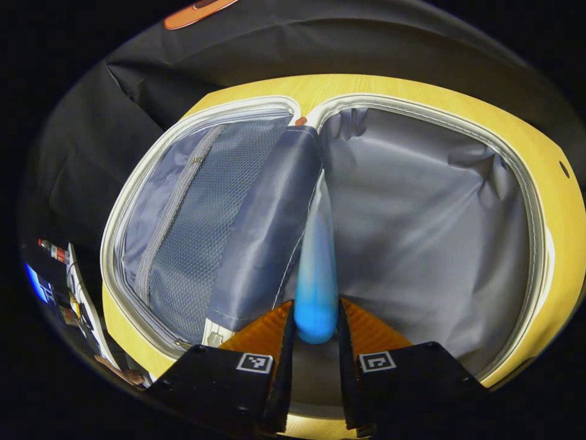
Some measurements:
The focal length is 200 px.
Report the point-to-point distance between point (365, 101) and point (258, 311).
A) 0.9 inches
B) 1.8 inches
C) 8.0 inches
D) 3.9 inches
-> C
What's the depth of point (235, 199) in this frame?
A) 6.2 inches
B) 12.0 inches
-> A
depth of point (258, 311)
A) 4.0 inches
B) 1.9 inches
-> A
